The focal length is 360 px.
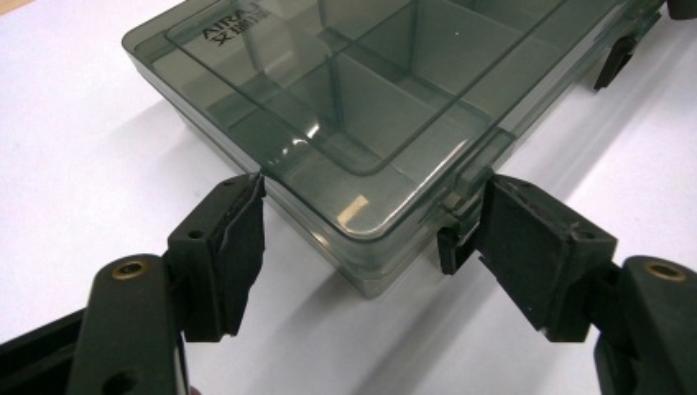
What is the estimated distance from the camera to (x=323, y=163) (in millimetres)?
92

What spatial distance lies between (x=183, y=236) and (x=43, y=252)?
119mm

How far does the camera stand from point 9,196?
15.9cm

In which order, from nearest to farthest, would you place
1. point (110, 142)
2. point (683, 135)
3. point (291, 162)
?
point (291, 162) < point (683, 135) < point (110, 142)

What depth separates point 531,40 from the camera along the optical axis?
0.117m

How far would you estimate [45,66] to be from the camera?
8.19 inches

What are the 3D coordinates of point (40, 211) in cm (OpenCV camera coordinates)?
(-13.4, 0.6, 15.4)

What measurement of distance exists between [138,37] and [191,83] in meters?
0.039

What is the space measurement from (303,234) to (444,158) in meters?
0.064

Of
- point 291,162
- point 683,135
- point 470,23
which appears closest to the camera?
point 291,162

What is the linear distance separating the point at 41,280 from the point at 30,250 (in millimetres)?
17

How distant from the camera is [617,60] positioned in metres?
0.149

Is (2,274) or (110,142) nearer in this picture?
(2,274)

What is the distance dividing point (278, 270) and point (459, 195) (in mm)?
73

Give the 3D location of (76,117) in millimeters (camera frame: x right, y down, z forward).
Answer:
(-141, -41, 183)

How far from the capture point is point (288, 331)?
0.393 feet

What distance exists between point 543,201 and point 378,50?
93 mm

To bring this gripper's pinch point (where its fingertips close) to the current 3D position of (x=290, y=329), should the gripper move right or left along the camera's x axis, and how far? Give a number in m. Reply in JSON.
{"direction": "left", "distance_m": 0.030}

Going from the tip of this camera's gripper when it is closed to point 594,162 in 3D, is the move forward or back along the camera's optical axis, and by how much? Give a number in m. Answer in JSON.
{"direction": "forward", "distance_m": 0.033}

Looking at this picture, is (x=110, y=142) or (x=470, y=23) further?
(x=110, y=142)

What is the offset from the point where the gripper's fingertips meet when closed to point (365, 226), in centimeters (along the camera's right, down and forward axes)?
(-0.6, 0.5, -3.0)

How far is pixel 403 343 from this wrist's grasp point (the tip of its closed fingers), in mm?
46

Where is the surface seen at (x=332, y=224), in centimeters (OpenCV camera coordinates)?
(-0.4, 0.6, 8.3)

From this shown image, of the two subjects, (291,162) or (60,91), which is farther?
(60,91)

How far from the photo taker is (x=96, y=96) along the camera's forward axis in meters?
0.191

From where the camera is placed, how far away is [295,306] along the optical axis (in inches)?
4.88

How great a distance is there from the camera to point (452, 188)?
3.50 inches
